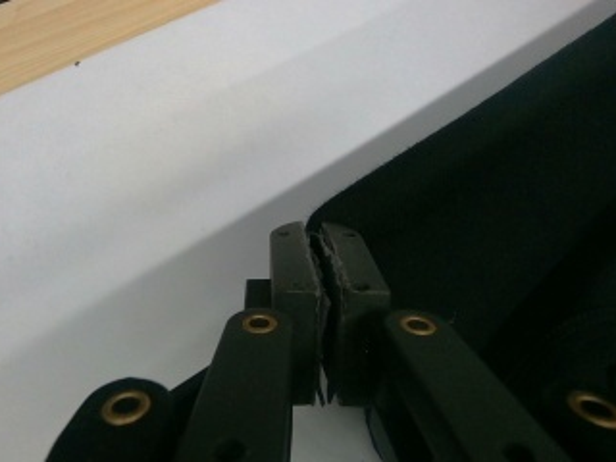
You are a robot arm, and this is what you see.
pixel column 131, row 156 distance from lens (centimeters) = 21.1
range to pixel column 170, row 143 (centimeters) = 21.8
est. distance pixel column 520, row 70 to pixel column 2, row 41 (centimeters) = 32.1
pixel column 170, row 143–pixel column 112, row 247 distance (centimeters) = 6.4
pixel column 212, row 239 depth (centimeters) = 20.0
